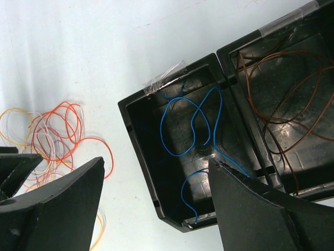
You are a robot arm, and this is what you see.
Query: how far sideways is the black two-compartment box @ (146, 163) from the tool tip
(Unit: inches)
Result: left by 0.4
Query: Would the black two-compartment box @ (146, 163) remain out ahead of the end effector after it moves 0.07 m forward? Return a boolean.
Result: False
